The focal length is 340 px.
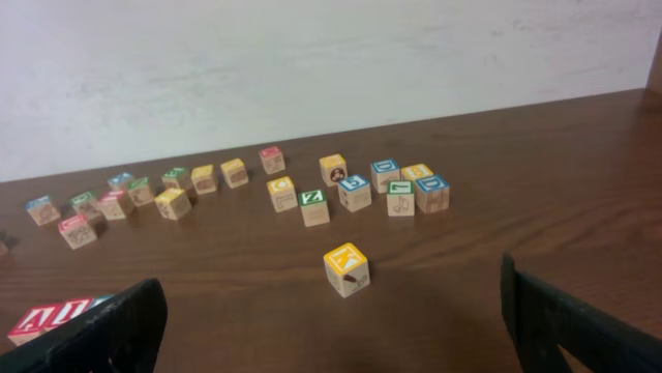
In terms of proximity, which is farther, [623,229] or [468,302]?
[623,229]

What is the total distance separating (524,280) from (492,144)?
46.6 centimetres

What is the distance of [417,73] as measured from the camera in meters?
0.565

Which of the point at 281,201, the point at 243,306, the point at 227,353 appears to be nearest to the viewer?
the point at 227,353

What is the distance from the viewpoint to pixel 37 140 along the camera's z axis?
1.985 feet

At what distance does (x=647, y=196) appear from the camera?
0.356 metres

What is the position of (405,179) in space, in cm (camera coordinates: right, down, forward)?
(9.4, -0.6, 40.3)

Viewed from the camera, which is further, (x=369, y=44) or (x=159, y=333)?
(x=369, y=44)

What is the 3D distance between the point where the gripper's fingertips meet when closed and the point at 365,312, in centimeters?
20.6

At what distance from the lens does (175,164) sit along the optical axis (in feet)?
1.990

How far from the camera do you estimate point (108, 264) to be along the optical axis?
1.289 feet

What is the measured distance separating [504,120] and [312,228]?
0.391 meters

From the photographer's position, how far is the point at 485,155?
1.562ft

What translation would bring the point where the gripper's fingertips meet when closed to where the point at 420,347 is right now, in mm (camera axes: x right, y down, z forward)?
(70, 87, 156)

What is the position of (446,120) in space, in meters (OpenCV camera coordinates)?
(0.211, -0.114, 0.596)

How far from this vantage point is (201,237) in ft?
1.343

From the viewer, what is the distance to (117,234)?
1.462ft

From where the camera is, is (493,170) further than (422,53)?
No

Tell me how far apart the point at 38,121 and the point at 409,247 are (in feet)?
2.186

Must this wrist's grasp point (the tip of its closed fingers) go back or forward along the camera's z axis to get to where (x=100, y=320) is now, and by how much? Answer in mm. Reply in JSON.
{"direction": "back", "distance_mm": 25}

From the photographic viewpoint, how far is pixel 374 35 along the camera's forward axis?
0.532 metres

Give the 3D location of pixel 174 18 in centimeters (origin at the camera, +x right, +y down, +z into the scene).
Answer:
(-23.5, -25.5, 51.0)

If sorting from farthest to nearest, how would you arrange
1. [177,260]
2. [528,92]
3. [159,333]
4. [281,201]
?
[528,92] > [281,201] > [177,260] > [159,333]

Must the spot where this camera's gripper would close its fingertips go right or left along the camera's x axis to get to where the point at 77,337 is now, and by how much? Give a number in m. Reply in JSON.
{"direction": "left", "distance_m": 0.048}

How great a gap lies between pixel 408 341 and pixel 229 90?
1.566 ft

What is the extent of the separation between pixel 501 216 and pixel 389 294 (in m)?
0.161

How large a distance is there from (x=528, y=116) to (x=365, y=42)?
30.1cm
